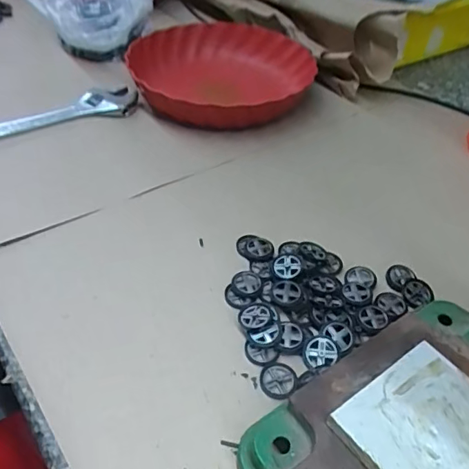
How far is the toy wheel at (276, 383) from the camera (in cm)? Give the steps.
Opposite edges: (259, 380), (297, 380)
Real size ~ 2.9 cm
Size in the image = 297 - 259 = 38 px
Focal length ~ 490 px
Distance = focal length * real size / size in the image = 490 * 2.9 / 38 = 37.4 cm
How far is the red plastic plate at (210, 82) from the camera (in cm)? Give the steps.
Opposite edges: (127, 68), (317, 68)
Real size ~ 26.1 cm
Size in the image = 317 - 127 = 190 px
Distance = focal length * real size / size in the image = 490 * 26.1 / 190 = 67.3 cm
